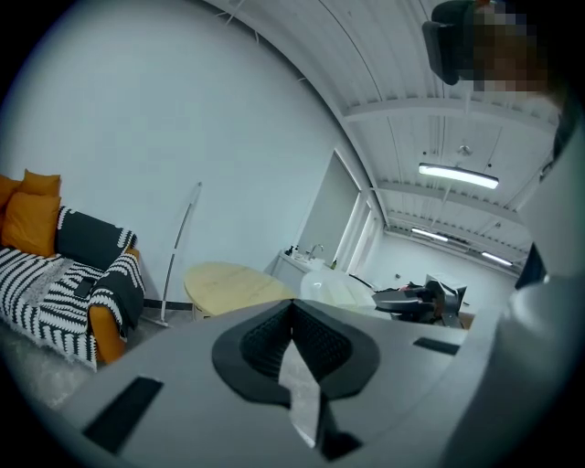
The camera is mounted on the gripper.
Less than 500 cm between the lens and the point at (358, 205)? Yes.
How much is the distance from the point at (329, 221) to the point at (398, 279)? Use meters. 4.153 m.
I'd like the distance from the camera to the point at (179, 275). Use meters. 0.908 m.
